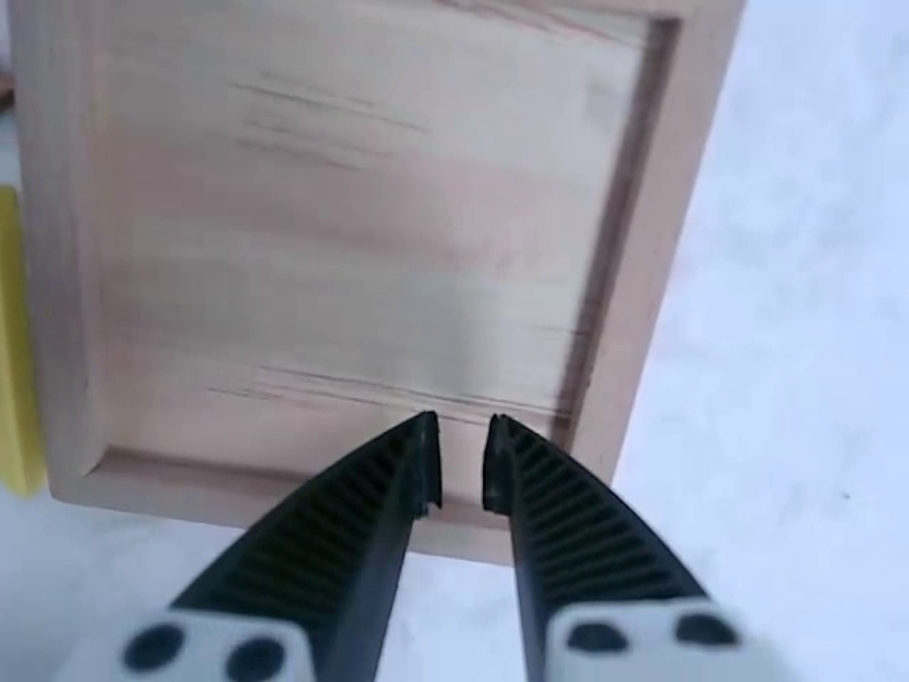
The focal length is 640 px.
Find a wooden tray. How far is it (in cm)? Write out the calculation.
Position in the image: (320, 220)
Endpoints: (30, 279), (665, 279)
Size in the image = 665 - 30 = 635 px
Real size: about 12.7 cm
Distance from the camera = focal length * real size / size in the image = 640 * 12.7 / 635 = 12.8 cm
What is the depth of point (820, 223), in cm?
12.3
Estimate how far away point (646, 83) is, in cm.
11.5
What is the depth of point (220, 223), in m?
0.125
